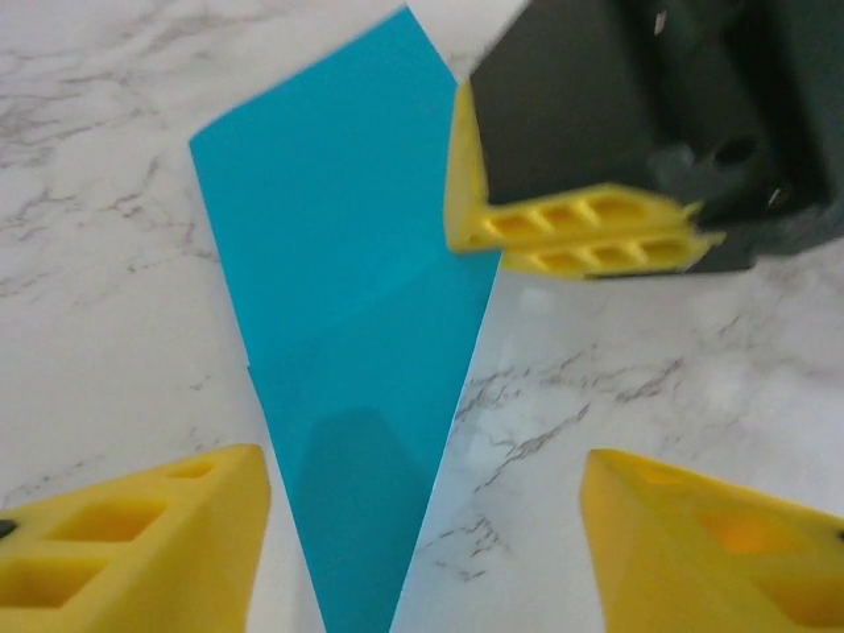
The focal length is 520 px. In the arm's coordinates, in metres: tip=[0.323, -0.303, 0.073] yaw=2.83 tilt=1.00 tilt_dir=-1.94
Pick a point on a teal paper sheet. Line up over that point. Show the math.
Teal paper sheet: at (359, 310)
Where the gripper would land: (408, 512)
Offset right in the image ≈ -0.018 m
Offset up in the image ≈ 0.062 m
Image right, in the arm's axes = (cos(yaw), sin(yaw)) = (cos(2.83), sin(2.83)) = (-0.952, 0.307)
Image up, in the arm's axes = (-sin(yaw), cos(yaw)) = (-0.307, -0.952)
Move = offset right × image right + offset up × image up = -0.018 × (-0.952, 0.307) + 0.062 × (-0.307, -0.952) = (-0.002, -0.065) m
Target = tip + move = (0.323, -0.303) + (-0.002, -0.065) = (0.321, -0.368) m
Length of the move = √((-0.002)² + (-0.065)²) = 0.065 m
Lined up to begin with (within 0.02 m)? 0.065 ≥ 0.02, so no
